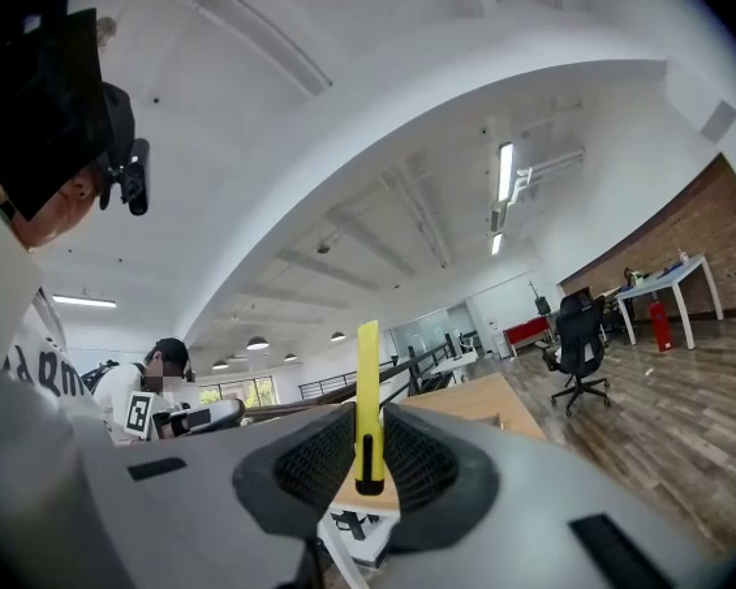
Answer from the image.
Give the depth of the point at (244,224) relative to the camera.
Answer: Close to 63.1 inches.
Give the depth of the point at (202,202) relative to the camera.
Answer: Close to 85.8 inches.
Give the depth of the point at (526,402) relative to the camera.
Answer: Close to 73.3 inches.
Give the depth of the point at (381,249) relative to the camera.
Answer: Close to 182.6 inches.
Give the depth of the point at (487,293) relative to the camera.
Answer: Close to 209.3 inches.
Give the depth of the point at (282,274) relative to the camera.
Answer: Close to 173.4 inches.
